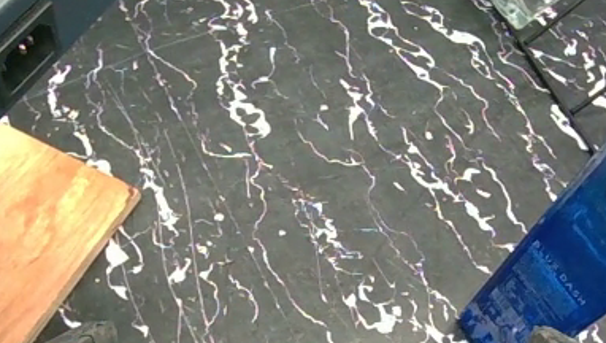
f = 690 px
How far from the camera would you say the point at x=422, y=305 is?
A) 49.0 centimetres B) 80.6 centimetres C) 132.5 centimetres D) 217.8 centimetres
A
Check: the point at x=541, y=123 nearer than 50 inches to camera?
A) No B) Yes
B
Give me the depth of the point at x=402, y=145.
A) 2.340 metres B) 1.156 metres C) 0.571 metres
C
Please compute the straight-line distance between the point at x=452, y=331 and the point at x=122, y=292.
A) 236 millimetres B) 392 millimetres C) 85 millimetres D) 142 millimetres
A
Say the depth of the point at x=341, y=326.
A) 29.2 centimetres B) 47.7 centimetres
B
